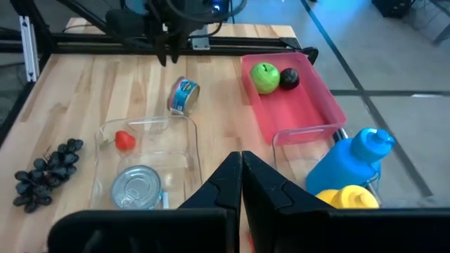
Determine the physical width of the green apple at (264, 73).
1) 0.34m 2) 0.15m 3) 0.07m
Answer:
3
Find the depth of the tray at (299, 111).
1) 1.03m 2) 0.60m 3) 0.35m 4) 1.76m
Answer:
2
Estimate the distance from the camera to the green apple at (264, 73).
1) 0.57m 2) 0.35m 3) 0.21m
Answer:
1
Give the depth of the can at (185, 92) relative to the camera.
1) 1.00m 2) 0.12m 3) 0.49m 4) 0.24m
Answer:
3
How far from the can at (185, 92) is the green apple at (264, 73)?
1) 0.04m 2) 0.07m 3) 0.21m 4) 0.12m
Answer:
3
